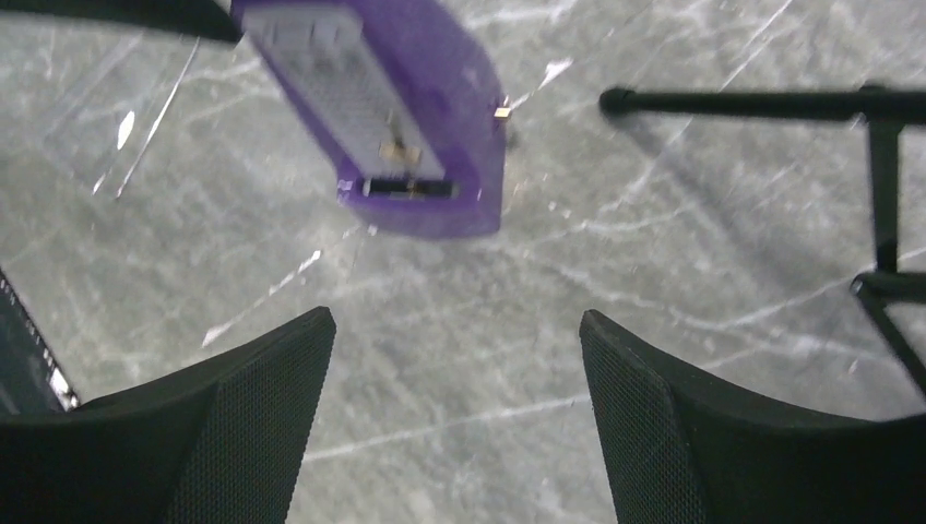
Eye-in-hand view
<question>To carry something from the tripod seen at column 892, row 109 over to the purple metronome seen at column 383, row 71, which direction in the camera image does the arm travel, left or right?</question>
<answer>Left.</answer>
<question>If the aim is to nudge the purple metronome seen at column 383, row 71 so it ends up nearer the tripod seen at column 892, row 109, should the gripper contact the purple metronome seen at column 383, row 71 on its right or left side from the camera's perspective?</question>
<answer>Left.</answer>
